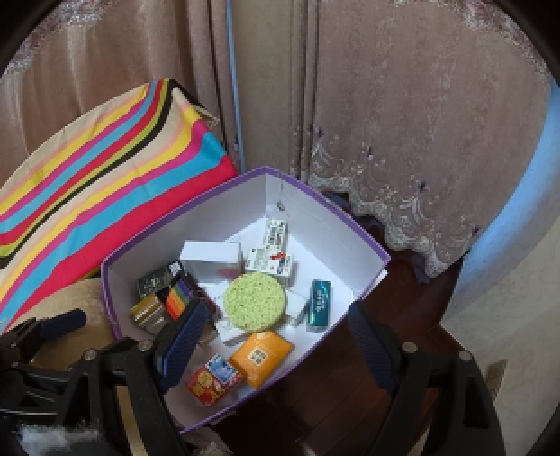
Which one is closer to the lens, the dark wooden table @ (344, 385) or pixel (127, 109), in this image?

pixel (127, 109)

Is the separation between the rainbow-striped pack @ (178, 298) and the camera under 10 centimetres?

no

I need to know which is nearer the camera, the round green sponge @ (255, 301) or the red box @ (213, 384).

the red box

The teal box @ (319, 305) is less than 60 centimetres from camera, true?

yes

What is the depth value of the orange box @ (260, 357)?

about 24.5 centimetres

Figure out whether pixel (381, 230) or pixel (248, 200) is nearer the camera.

pixel (248, 200)

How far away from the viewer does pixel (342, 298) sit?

about 32.3 centimetres

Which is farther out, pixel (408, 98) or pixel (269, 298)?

pixel (408, 98)

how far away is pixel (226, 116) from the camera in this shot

about 67.8 centimetres

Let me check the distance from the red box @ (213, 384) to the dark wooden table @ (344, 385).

about 65.2 centimetres

